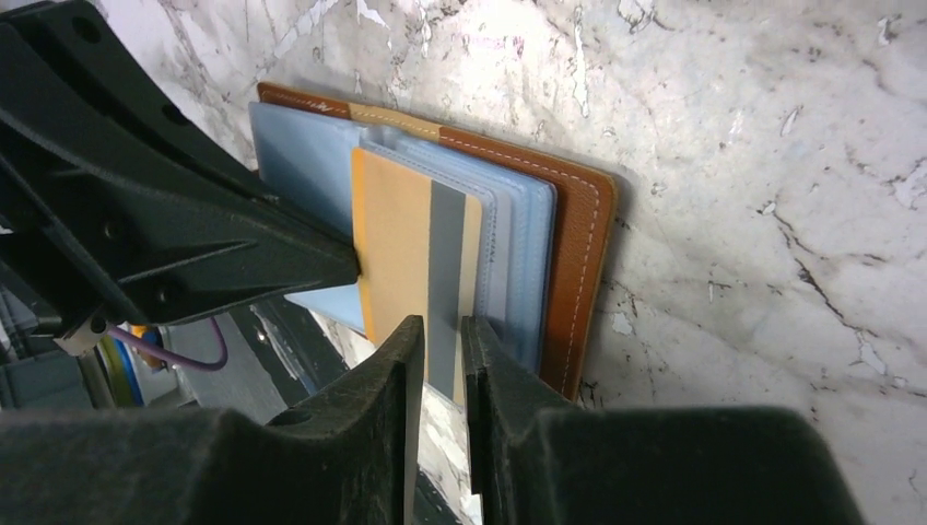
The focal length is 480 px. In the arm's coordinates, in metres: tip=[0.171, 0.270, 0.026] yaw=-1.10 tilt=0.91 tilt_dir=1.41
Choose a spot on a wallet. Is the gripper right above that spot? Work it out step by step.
Wallet: pixel (584, 186)
Going straight down, the gripper lands at: (456, 319)
Error right in the image: about 0.038 m
Error up in the image: about 0.049 m
Image right, in the arm's axes = (cos(yaw), sin(yaw)) = (cos(-1.10), sin(-1.10)) = (0.454, -0.891)
Image up, in the arm's axes = (-sin(yaw), cos(yaw)) = (0.891, 0.454)
Move = error right * image right + error up * image up = 0.038 * (0.454, -0.891) + 0.049 * (0.891, 0.454) = (0.061, -0.012) m
Target = tip + move = (0.171, 0.270) + (0.061, -0.012) = (0.232, 0.258) m
Length of the move = sqrt(0.061^2 + (-0.012)^2) = 0.062 m
Lined up (within 0.02 m)? 0.062 >= 0.02, so no
